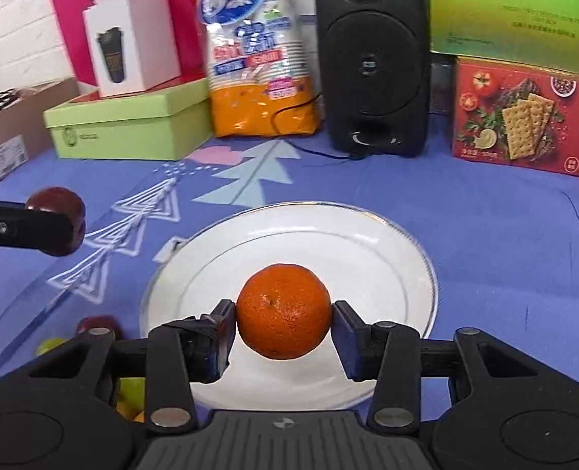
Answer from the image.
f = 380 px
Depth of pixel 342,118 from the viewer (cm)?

41.4

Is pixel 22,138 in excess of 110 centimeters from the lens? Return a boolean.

false

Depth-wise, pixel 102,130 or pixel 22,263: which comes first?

pixel 22,263

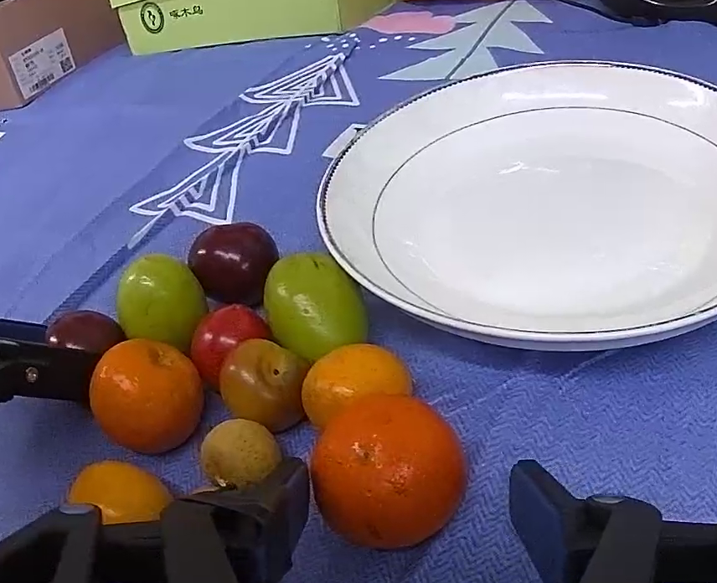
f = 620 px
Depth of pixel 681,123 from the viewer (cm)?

26.0

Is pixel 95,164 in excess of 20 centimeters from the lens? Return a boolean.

true

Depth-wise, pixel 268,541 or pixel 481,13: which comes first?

pixel 268,541

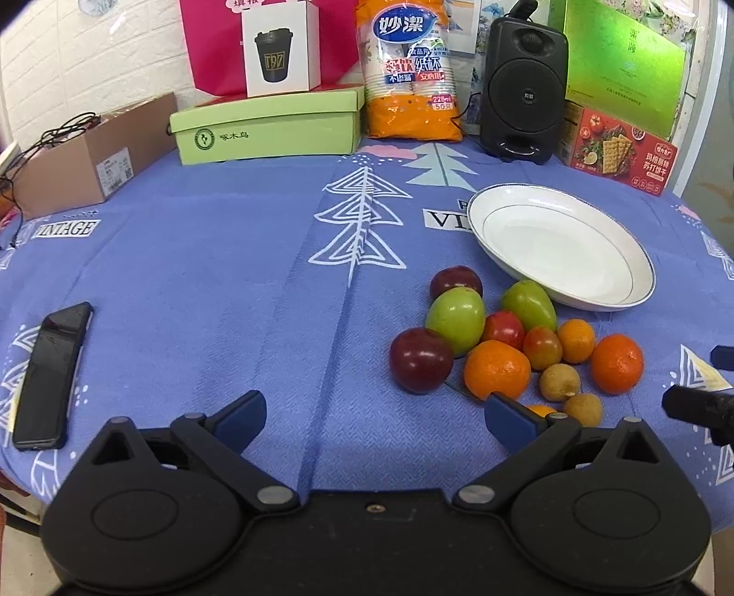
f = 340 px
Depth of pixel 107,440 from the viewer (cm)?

6.7

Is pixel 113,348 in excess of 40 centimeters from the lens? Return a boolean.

false

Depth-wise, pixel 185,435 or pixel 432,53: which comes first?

pixel 185,435

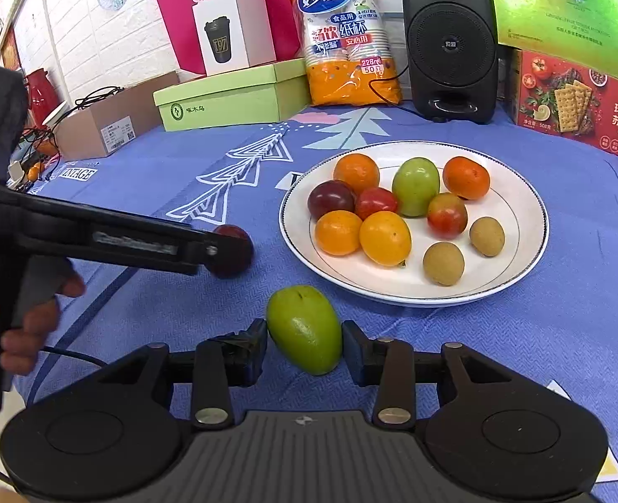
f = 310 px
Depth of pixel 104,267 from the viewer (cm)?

24.2

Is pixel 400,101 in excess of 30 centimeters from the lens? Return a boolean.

true

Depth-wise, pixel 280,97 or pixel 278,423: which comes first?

pixel 278,423

